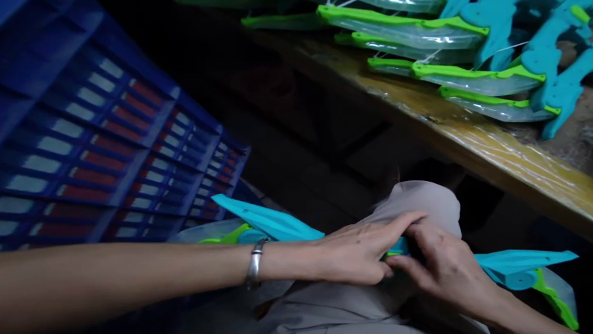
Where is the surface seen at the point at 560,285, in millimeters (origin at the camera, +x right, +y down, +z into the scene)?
(341, 204, 162)

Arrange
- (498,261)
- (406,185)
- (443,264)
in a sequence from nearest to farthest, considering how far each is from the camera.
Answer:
1. (443,264)
2. (498,261)
3. (406,185)

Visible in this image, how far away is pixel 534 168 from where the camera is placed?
0.743 feet

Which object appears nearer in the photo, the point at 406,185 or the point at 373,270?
the point at 373,270

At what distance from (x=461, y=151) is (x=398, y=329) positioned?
344 millimetres

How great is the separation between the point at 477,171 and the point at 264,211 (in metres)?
0.325

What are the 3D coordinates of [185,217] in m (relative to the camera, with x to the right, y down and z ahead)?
(-0.208, 0.138, 0.522)

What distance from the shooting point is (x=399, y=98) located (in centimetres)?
34.0

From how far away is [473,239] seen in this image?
0.726m

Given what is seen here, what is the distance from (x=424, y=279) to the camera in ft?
0.548

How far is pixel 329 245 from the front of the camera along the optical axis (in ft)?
0.637

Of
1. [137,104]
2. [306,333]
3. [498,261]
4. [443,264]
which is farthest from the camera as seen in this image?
[137,104]

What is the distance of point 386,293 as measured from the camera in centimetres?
24.3

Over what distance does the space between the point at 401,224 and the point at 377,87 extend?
0.293 metres

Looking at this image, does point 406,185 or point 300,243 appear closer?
point 300,243

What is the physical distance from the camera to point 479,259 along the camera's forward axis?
191mm

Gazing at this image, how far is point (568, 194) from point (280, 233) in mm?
395

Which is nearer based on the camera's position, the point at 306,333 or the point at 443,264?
the point at 443,264

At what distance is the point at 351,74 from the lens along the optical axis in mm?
384

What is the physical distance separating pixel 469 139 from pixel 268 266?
1.091ft

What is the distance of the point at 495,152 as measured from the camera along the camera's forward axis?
0.832 feet

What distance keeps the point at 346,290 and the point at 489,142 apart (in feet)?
1.146

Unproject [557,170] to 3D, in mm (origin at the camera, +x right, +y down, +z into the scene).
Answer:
(370, -5, 216)
